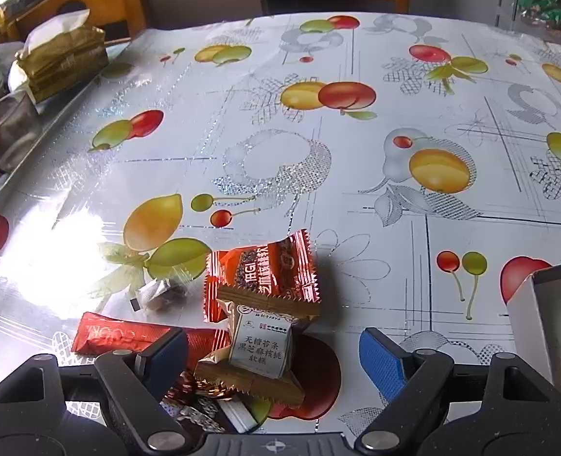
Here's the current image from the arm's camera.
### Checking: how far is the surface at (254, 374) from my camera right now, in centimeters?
About 18.1 centimeters.

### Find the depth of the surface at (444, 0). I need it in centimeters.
About 107.0 centimeters.

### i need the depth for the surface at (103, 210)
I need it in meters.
About 0.304 meters.

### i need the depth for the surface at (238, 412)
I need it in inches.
About 7.3 inches.

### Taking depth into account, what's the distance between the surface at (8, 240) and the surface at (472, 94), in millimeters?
About 518 millimeters.

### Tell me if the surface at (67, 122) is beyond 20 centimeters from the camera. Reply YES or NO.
YES.

